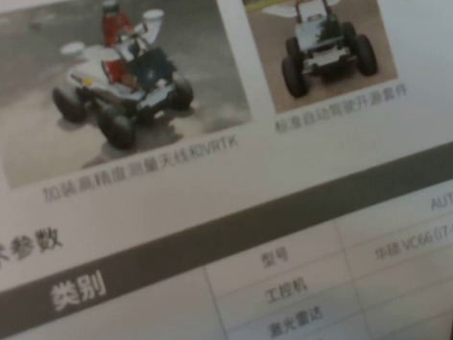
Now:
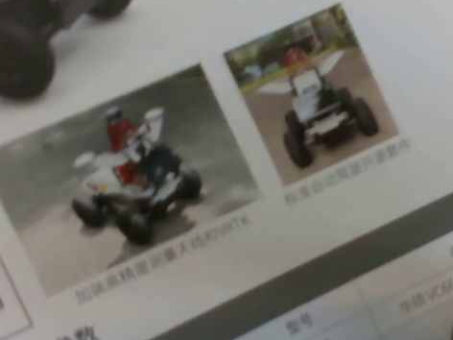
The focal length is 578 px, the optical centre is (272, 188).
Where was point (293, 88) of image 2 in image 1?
[298, 14]
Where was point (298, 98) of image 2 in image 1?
[301, 25]
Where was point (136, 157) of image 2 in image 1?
[129, 56]
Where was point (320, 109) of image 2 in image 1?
[322, 40]
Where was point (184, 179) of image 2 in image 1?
[176, 88]
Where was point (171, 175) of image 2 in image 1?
[163, 81]
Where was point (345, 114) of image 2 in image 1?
[346, 50]
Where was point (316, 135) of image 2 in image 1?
[314, 67]
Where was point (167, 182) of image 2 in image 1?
[158, 89]
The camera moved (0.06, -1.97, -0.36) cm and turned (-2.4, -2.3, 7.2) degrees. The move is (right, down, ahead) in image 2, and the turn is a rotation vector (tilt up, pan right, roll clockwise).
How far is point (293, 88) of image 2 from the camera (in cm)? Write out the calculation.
In image 1: (298, 14)
Lens distortion: small
Corrected for the turn = (298, 14) rotated by (2.4, 2.3, -7.2) degrees = (298, -16)
Parallax in y = -16 - 88 = -104 px
Pixels from centre = -16 - 188 = -204 px
Depth = (focal length * move down - pixels from centre * move ahead) / parallax = (578 * (-1.97) - (-204) * (-0.36)) / (-104) = (-1138.66 - 73.44) / (-104) = -1212.1 / (-104) = 11.7 cm
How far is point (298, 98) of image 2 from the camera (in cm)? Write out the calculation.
In image 1: (301, 25)
Lens distortion: small
Corrected for the turn = (301, 25) rotated by (2.4, 2.3, -7.2) degrees = (302, -6)
Parallax in y = -6 - 98 = -104 px
Pixels from centre = -6 - 188 = -194 px
Depth = (focal length * move down - pixels from centre * move ahead) / parallax = (578 * (-1.97) - (-194) * (-0.36)) / (-104) = (-1138.66 - 69.84) / (-104) = -1208.5 / (-104) = 11.6 cm
